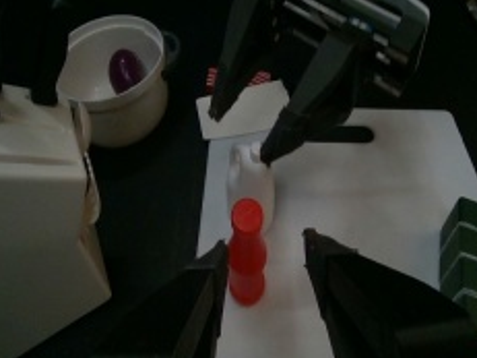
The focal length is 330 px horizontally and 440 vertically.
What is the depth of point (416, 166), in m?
0.349
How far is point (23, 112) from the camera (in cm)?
20.5
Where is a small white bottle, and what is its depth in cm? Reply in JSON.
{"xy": [248, 176], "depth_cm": 26.5}
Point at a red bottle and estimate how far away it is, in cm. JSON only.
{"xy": [248, 255], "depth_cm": 23.6}
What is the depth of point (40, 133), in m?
0.202
